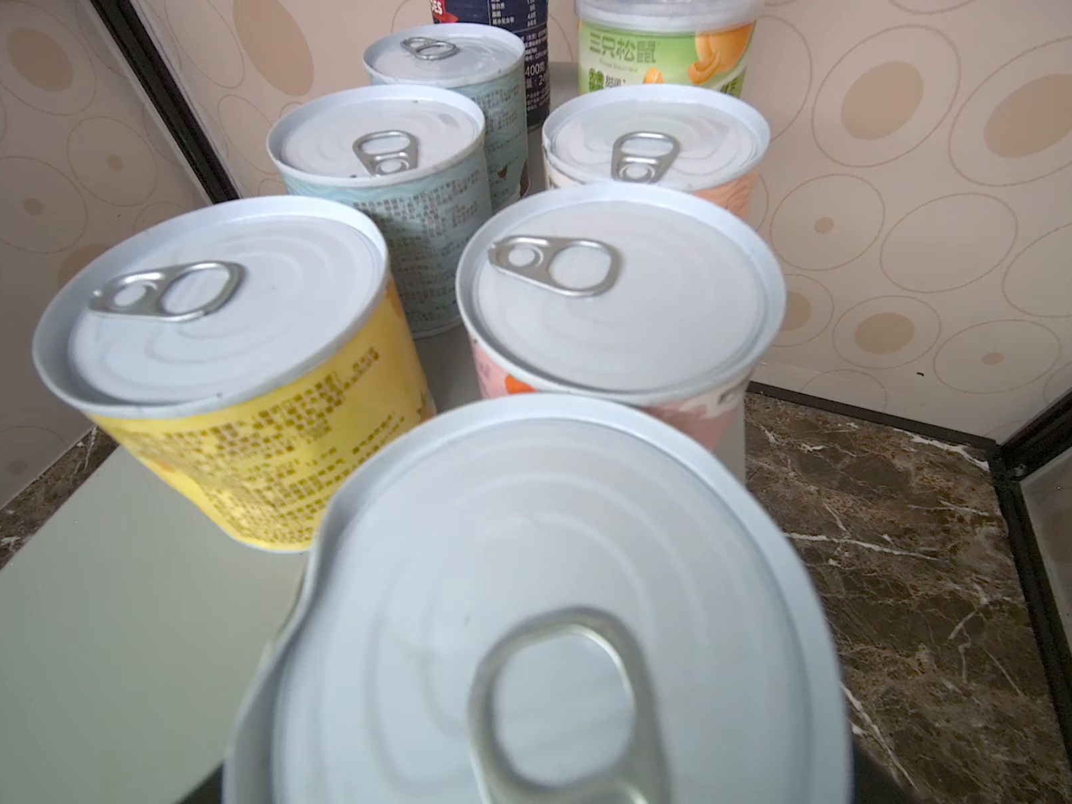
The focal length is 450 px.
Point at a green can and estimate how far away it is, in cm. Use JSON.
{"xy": [534, 591], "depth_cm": 6.2}
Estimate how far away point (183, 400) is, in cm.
8.6
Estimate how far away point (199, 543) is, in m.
0.132
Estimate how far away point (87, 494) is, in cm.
14.3
